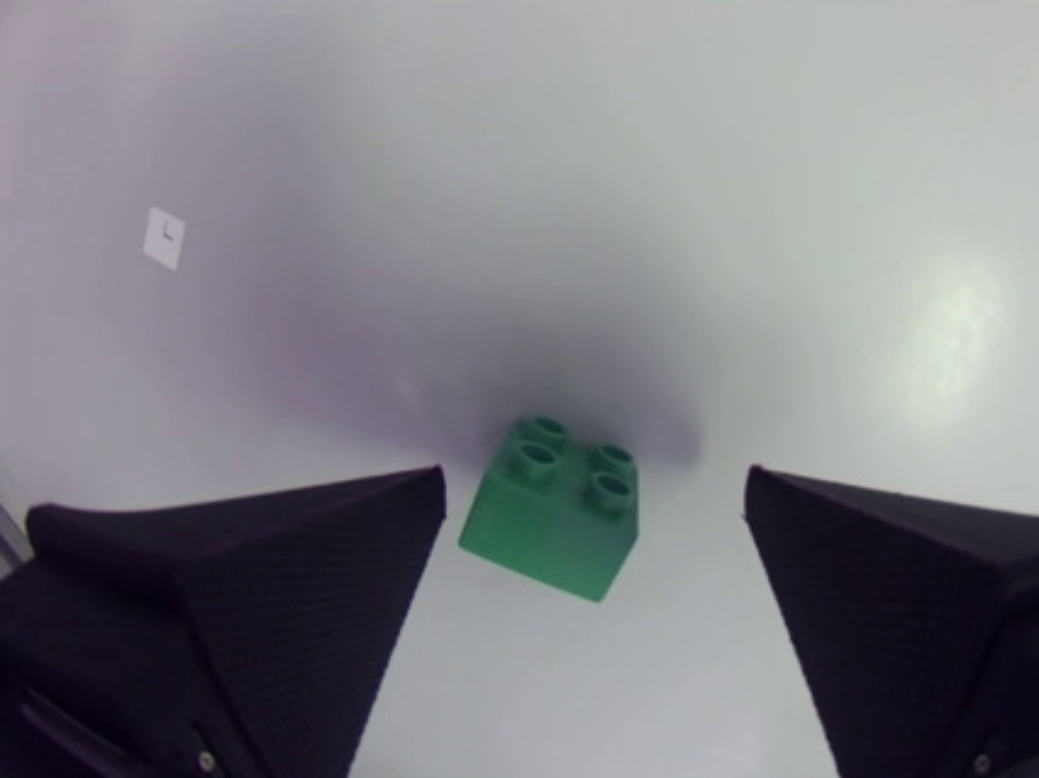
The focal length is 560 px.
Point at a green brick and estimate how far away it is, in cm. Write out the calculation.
Position in the image: (552, 508)
Edges: (483, 474), (636, 539)
Apparent size = √((636 − 483)² + (539 − 474)²) = 166 px
True size ≈ 3.1 cm
Depth = focal length × true size ÷ apparent size = 560 × 3.1 ÷ 166 = 10.5 cm
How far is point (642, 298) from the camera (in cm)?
12.3
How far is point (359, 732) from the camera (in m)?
0.07
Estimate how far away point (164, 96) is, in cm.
11.8
